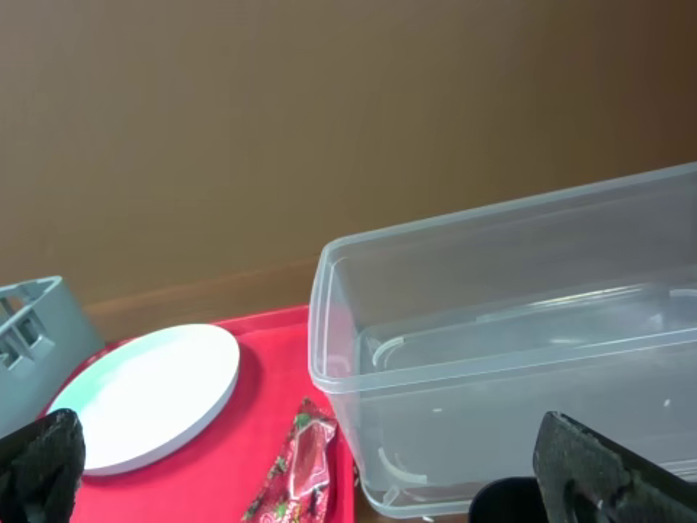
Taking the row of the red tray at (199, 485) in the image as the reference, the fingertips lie above it.
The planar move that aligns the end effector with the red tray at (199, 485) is 0.08 metres left and 0.21 metres down.
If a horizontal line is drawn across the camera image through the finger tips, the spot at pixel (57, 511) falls below it.
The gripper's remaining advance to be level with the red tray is 0.16 metres.
